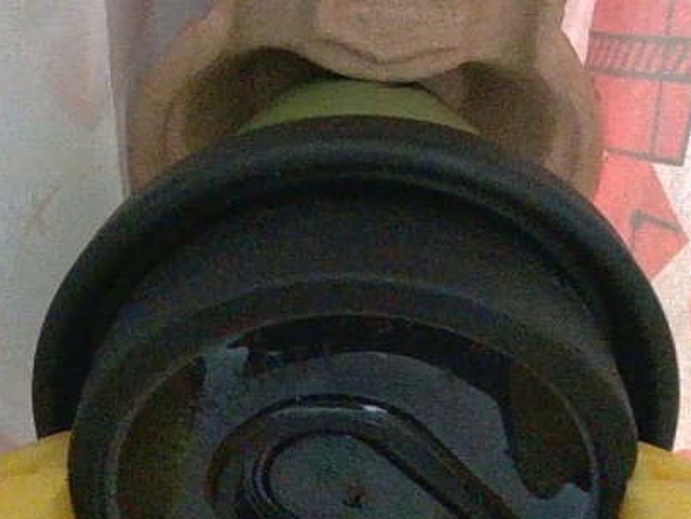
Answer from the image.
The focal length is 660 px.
Checking: how far is the takeout coffee located at (353, 385) from my camera right now? Give it in cm. A rough figure will do. Just the number.
8
does point (171, 489) sit further than 5 cm away from the lens
yes
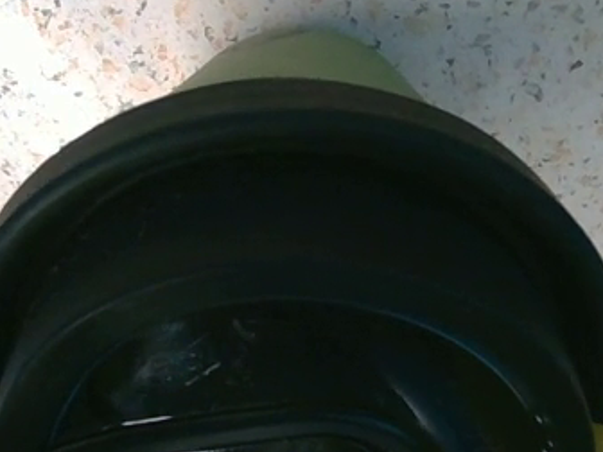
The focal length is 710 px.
Checking: how far is point (489, 69) from my camera right now? Give it in cm. A rough figure will do. Just the number.
18
does the takeout coffee located at (304, 304) sit further than 3.1 cm away from the lens
yes
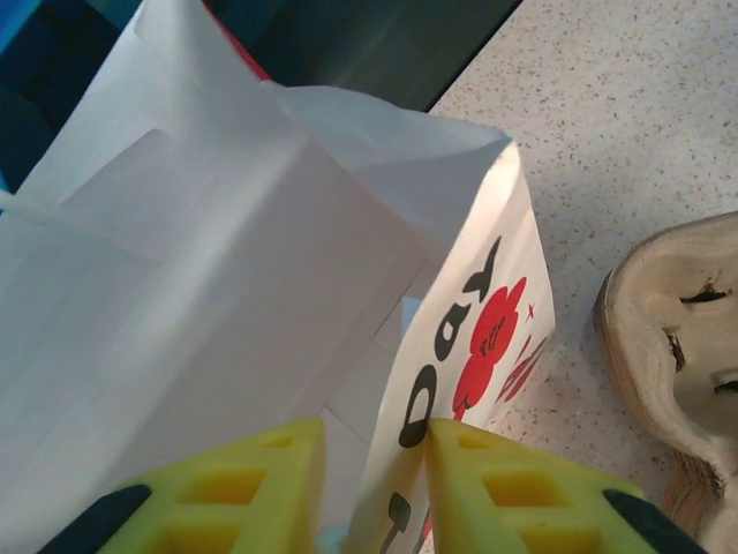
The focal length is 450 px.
Checking: how far is point (273, 42) from my camera right now? Give it in cm. A rough figure will do. Just the number.
25
does point (644, 127) sit further than 20 cm away from the lens
yes
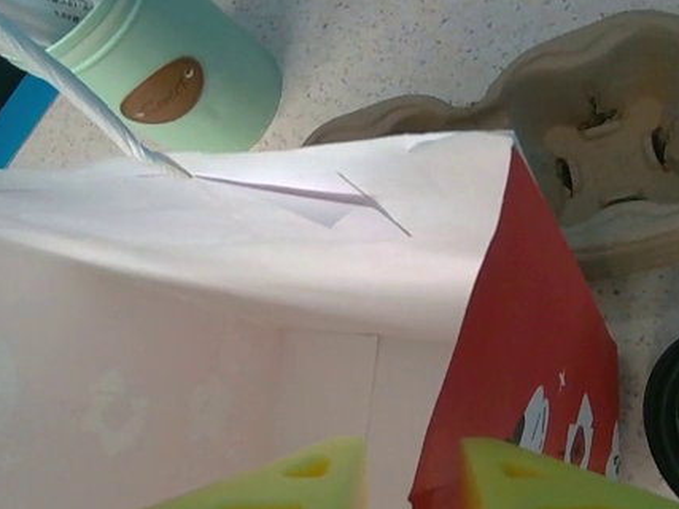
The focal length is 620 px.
Checking: how far is point (147, 72) from my camera right now? Give it in cm. A rough figure will do. Just the number.
38
does point (34, 32) sit further than 40 cm away from the lens
no
